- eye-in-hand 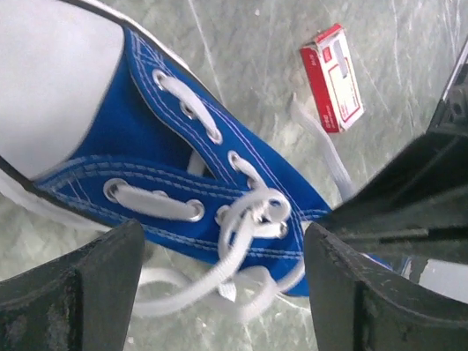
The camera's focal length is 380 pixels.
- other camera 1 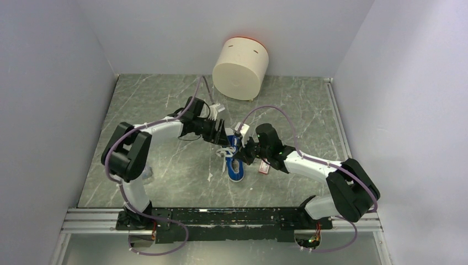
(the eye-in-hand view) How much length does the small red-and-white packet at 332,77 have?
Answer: It measures roughly 7.2 cm.
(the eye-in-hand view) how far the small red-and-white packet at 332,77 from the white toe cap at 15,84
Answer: Close to 21.4 cm.
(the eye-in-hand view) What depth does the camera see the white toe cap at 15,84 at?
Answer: 12.0 cm, roughly.
